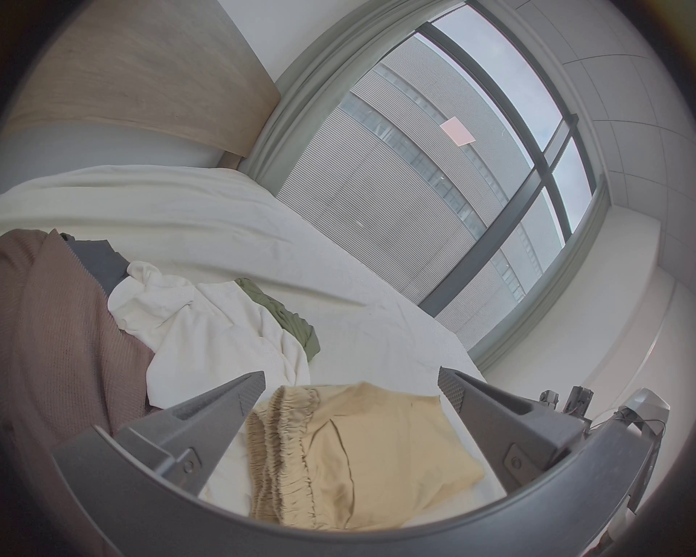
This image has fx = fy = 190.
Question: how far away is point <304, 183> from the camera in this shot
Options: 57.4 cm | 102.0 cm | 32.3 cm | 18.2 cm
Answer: 102.0 cm

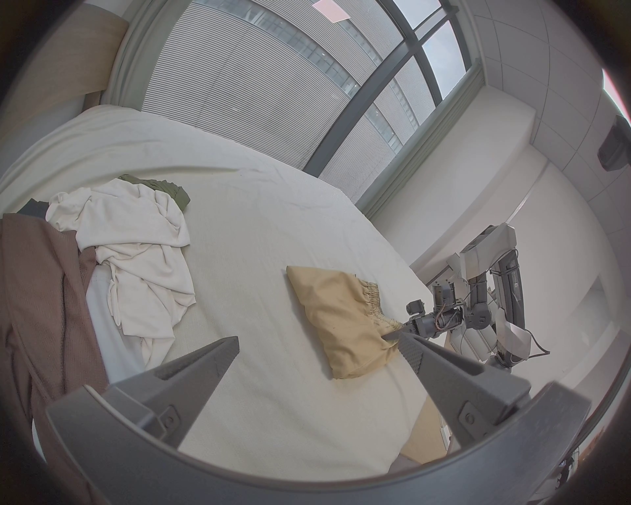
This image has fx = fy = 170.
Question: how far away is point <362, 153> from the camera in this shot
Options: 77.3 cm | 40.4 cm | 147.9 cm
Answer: 147.9 cm

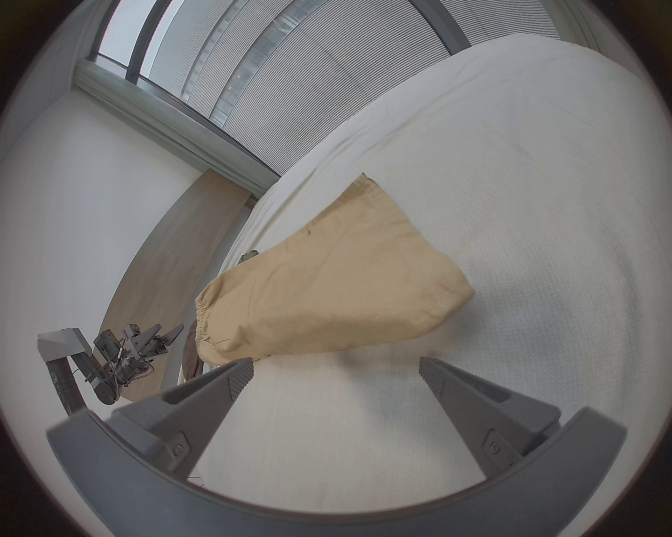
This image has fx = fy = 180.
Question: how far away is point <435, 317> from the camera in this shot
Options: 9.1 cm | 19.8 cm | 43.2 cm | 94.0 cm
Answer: 9.1 cm

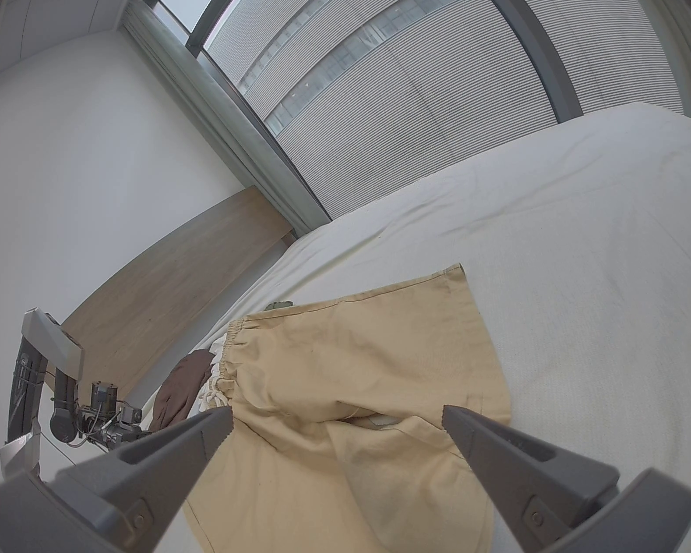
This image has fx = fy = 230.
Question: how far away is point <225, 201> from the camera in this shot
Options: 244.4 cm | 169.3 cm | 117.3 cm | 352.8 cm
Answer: 117.3 cm

